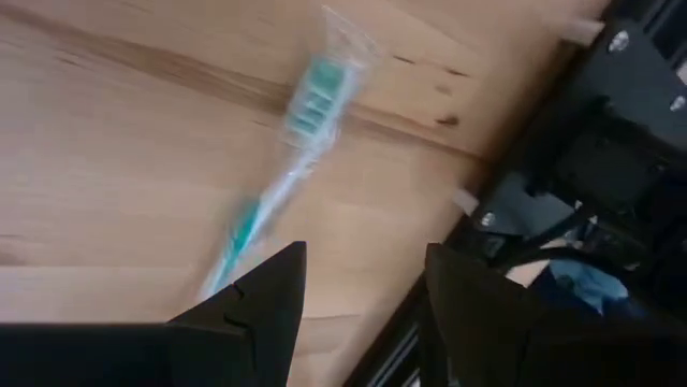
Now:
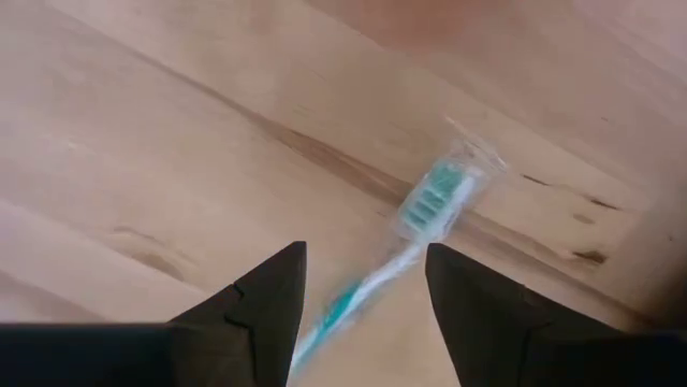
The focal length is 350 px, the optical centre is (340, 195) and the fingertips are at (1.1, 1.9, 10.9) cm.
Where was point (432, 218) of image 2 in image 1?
[321, 121]
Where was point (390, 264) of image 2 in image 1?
[286, 177]
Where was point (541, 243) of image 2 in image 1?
[408, 118]
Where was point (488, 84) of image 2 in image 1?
out of view
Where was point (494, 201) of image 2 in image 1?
[373, 89]
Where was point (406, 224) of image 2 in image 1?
[296, 132]
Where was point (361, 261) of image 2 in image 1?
[253, 180]
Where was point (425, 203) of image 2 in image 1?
[312, 106]
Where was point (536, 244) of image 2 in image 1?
[404, 120]
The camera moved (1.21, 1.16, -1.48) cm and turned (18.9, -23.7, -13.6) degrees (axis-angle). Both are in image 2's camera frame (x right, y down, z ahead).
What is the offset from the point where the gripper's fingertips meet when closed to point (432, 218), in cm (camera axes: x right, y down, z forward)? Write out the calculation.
In image 1: (321, 121)
Lens distortion: small
With the camera's turn undone = (321, 121) rotated by (-18.9, 23.7, 13.6) degrees = (476, 253)
Parallax in x = 476 - 432 = 44 px
Pixels from centre = 476 - 340 = 136 px
Depth = (focal length * move right - pixels from centre * move ahead) / parallax = (350 * 1.21 - 136 * (-1.48)) / 44 = (423.5 - (-201.28)) / 44 = 624.78 / 44 = 14.2 cm
Right of the camera = (x - centre x) * depth / focal length = (432 - 340) * 14.2 / 350 = 3.7 cm
Down from the camera = (y - centre y) * depth / focal length = (218 - 195) * 14.2 / 350 = 0.9 cm
Offset = (right, down, depth) - fingertips = (3.7, 0.9, 14.2) - (1.1, 1.9, 10.9) = (2.6, -1.0, 3.3) cm
Between the fingers? no
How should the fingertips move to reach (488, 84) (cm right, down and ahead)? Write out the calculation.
In image 1: out of view, so can't triangulate
Depth by eye ~ 13.7 cm
Right of the camera = (x - centre x) * depth / focal length = (488 - 340) * 13.7 / 350 = 5.8 cm
Down from the camera = (y - centre y) * depth / focal length = (84 - 195) * 13.7 / 350 = -4.3 cm
Offset = (right, down, depth) - fingertips = (5.8, -4.3, 13.7) - (1.1, 1.9, 10.9) = (4.7, -6.2, 2.8) cm
Between the fingers? no
